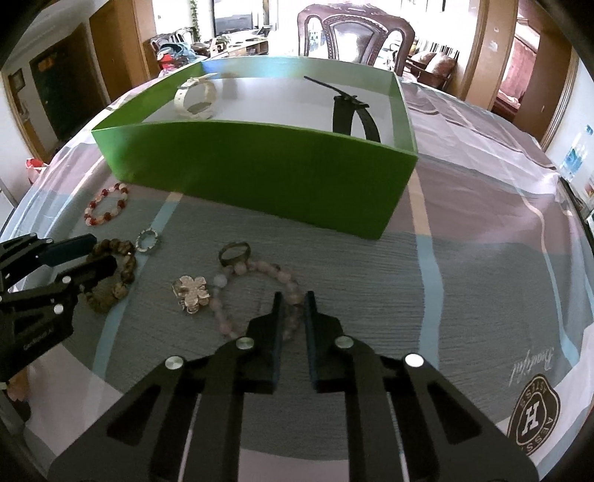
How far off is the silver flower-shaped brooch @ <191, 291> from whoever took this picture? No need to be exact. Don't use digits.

Thirteen centimetres

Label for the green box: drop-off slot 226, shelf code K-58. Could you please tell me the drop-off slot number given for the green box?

The drop-off slot number is 226.

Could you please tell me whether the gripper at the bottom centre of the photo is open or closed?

It is slightly open, with a narrow gap between its two jaws.

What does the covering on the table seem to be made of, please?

It seems to be made of a thin fabric or cloth-like material, with visible creases.

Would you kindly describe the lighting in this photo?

The table is fairly evenly lit, while the background is brighter and looks washed out in places.

